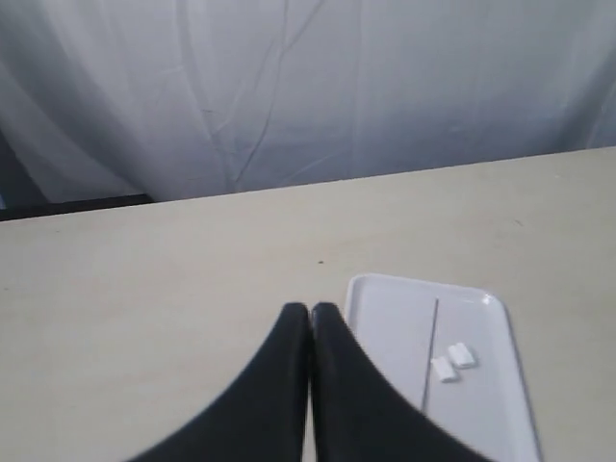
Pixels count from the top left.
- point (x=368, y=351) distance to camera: 545 millimeters
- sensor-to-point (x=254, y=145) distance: 912 millimeters
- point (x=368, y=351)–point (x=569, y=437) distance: 211 millimeters
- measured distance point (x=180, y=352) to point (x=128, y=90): 481 millimeters
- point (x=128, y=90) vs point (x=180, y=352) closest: Point (x=180, y=352)
